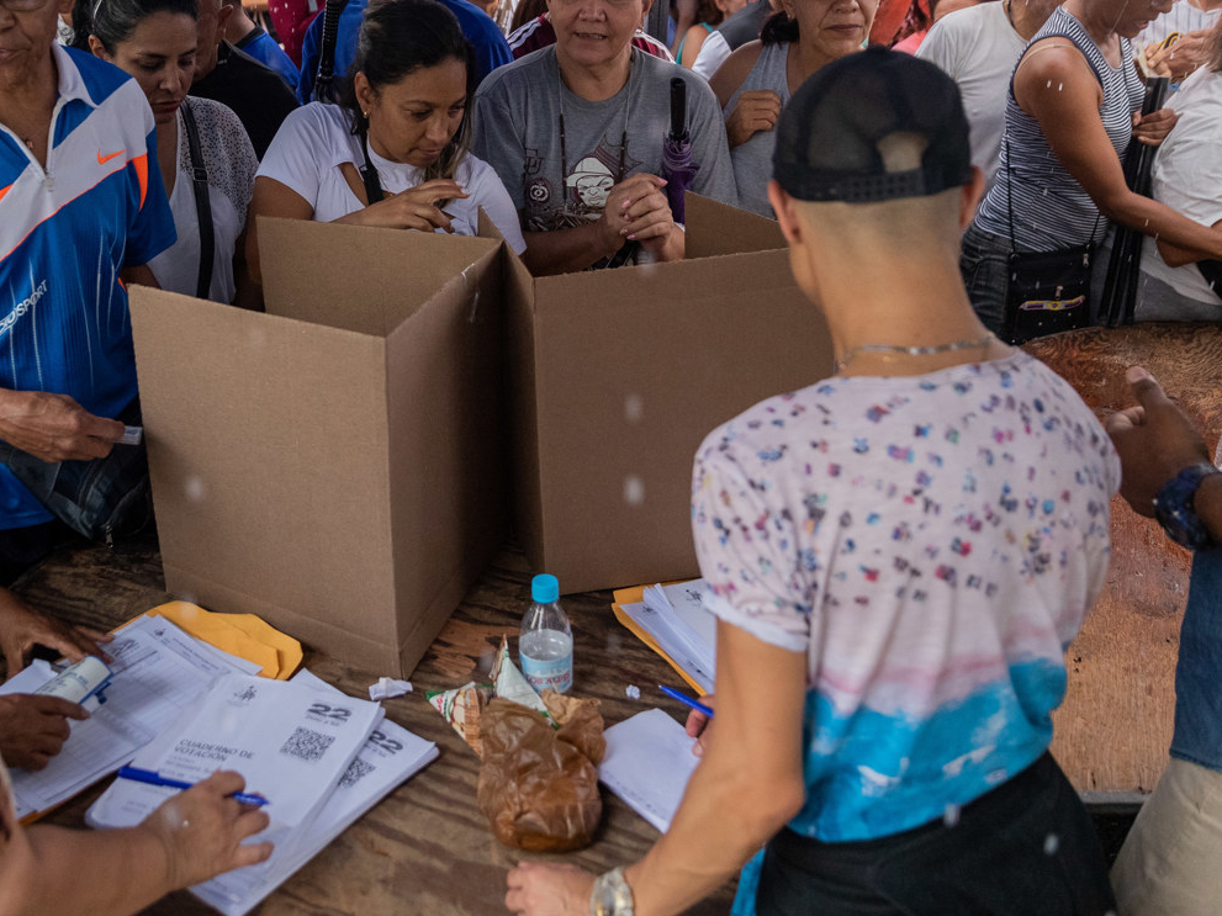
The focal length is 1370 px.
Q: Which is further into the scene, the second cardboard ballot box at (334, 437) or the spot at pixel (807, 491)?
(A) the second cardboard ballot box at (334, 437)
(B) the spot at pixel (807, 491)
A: (A) the second cardboard ballot box at (334, 437)
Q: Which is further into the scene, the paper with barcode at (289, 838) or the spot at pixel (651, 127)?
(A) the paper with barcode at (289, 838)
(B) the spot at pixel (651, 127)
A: (B) the spot at pixel (651, 127)
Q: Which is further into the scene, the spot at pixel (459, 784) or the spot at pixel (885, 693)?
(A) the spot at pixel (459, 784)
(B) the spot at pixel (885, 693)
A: (A) the spot at pixel (459, 784)
